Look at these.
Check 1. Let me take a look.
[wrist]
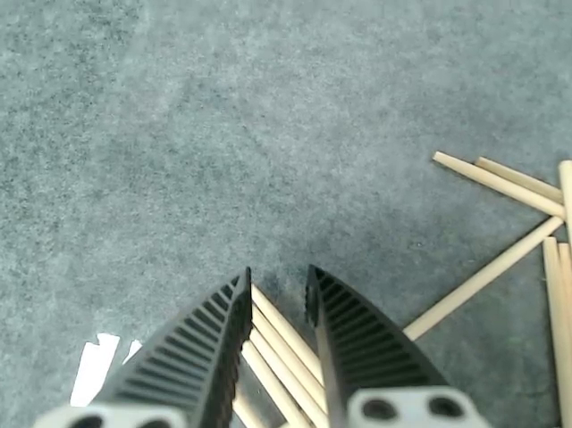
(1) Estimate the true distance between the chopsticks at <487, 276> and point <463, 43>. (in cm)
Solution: Just about 9.8 centimetres.
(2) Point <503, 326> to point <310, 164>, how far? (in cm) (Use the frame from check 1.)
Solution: Somewhere around 10.1 centimetres.
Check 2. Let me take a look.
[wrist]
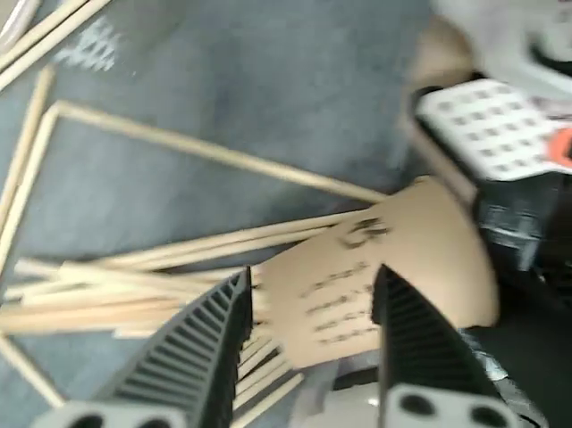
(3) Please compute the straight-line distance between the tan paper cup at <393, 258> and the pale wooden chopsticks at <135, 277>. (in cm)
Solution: Straight line: 15.4 centimetres.
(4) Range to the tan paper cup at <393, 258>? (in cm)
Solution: Estimated at 15.6 centimetres.
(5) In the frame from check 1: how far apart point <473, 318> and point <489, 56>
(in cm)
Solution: I get 10.9 centimetres.
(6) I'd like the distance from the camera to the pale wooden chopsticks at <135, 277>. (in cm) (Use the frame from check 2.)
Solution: The depth is 23.8 centimetres.
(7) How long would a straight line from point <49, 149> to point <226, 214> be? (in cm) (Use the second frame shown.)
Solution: About 10.6 centimetres, straight-line.
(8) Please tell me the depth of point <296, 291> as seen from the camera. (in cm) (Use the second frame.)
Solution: Close to 16.9 centimetres.
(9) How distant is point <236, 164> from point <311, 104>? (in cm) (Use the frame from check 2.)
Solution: Estimated: 5.1 centimetres.
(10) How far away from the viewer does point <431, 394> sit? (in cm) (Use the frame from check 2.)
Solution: It's about 7.4 centimetres away.
